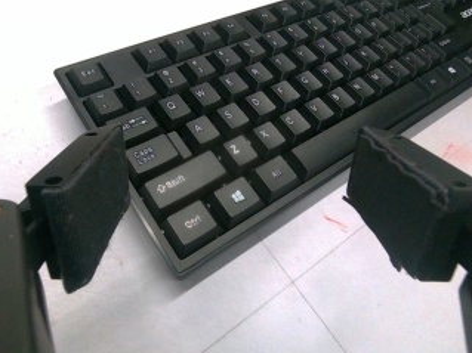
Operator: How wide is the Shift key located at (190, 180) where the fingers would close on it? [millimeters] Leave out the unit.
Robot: 16
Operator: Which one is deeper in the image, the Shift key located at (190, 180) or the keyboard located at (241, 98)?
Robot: keyboard
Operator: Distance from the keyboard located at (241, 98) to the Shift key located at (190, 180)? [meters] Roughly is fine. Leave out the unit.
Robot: 0.06
